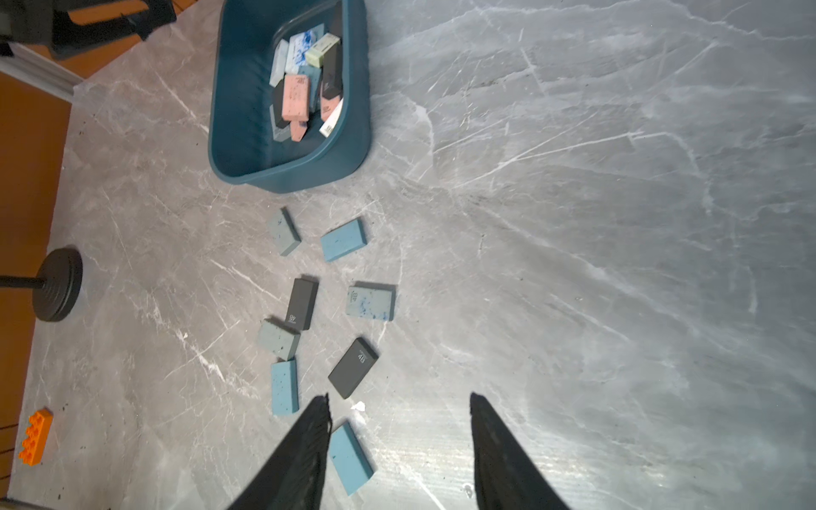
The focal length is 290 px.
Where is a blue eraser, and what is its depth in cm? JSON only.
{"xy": [349, 461], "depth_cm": 24.1}
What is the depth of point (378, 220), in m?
0.28
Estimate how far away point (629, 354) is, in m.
0.19
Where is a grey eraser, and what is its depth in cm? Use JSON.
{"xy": [281, 229], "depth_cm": 30.9}
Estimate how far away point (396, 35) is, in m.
0.31
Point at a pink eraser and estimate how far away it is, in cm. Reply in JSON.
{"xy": [296, 82], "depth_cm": 29.4}
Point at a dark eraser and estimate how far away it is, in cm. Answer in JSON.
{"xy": [355, 364], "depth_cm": 25.3}
